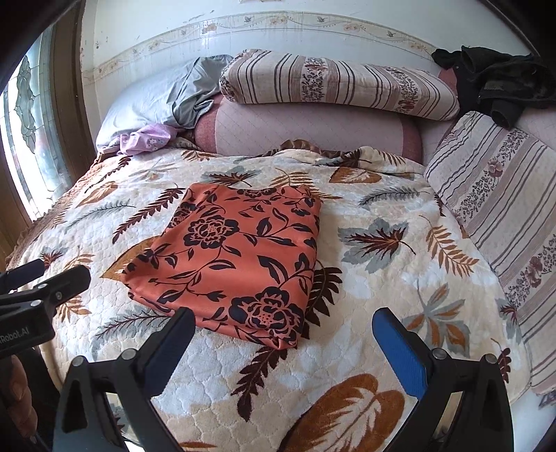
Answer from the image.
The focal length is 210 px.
the point at (146, 275) depth estimate - 231 mm.
the point at (439, 326) depth (from camera) - 227 mm.
estimated depth of the point at (176, 296) - 214 mm.
farther from lens, the point at (306, 102) or the point at (278, 302) - The point at (306, 102).
the point at (362, 303) camera depth - 270 mm.
true distance the point at (306, 102) to the point at (176, 296) - 634 mm.
